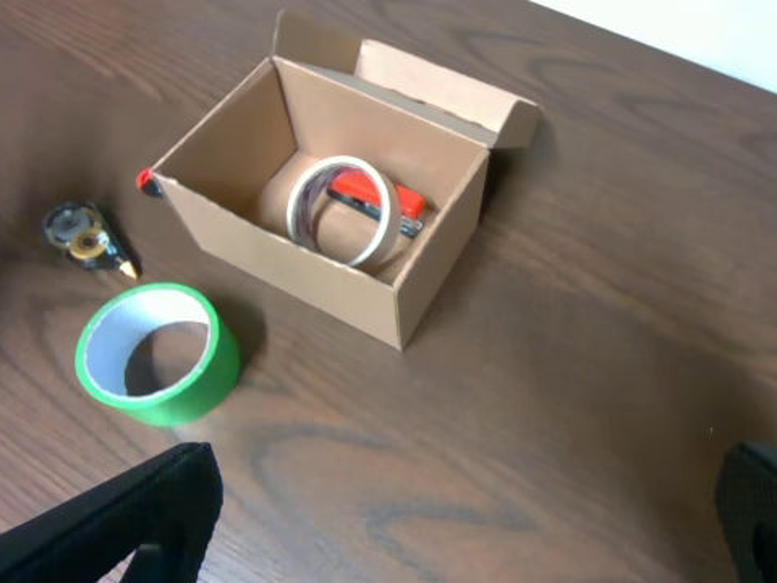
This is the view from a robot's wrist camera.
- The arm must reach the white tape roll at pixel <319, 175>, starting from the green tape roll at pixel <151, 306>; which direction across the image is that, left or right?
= right
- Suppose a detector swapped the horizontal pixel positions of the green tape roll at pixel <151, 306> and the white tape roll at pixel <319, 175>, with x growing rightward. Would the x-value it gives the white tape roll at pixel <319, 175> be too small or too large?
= too small
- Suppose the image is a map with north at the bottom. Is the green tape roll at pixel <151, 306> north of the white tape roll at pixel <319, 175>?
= yes
